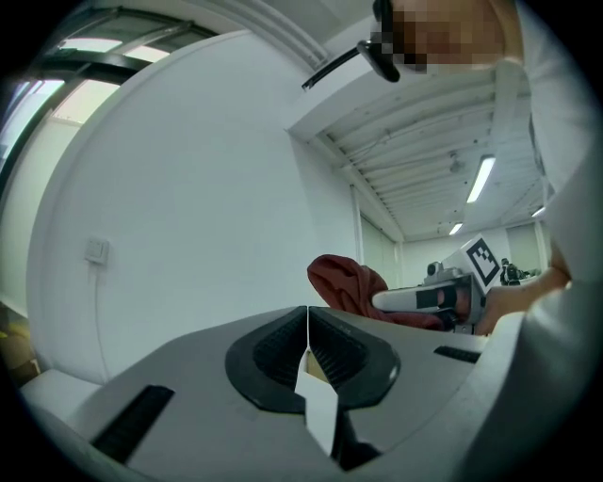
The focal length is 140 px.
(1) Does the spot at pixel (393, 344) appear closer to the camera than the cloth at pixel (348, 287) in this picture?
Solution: Yes.
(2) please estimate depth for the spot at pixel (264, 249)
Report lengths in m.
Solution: 0.717 meters.
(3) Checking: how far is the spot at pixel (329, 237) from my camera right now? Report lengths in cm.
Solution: 116.6 centimeters.
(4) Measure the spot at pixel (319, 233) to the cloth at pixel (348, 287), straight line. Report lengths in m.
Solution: 0.924 meters.
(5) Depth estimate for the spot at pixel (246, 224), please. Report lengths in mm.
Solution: 665 millimeters.
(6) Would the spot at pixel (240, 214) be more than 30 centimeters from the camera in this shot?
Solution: Yes.
